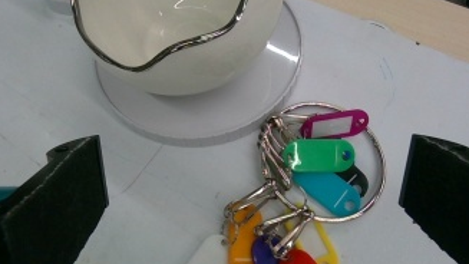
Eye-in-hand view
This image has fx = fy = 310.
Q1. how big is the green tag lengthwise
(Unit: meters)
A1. 0.048m

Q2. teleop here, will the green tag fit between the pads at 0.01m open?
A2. no

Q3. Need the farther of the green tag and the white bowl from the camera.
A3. the white bowl

